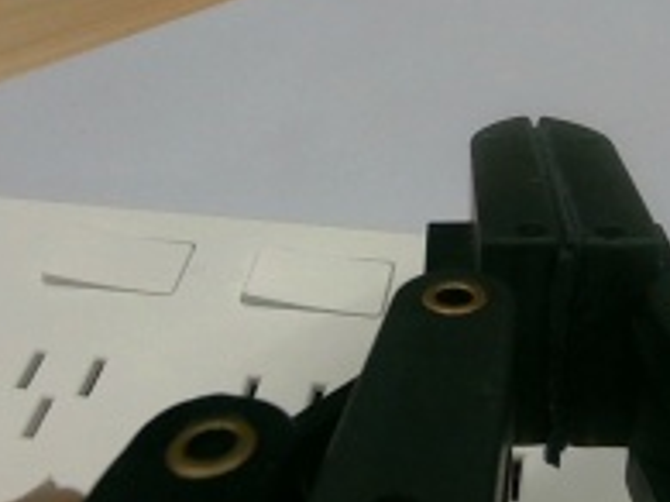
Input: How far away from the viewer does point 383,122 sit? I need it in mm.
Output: 224 mm
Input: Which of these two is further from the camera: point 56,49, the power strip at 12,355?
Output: point 56,49
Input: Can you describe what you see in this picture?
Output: Your black gripper is in front of a white socket panel with rectangular switches and slots, which lies on a pale grey surface with a strip of wood-coloured surface in the corner.
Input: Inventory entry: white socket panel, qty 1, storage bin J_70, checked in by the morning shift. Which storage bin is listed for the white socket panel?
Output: The white socket panel is listed in storage bin J_70.
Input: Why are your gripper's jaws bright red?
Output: They aren't red; they're black.
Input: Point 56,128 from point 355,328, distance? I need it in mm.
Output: 140 mm
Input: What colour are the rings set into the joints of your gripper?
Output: The rings are a brassy gold colour.
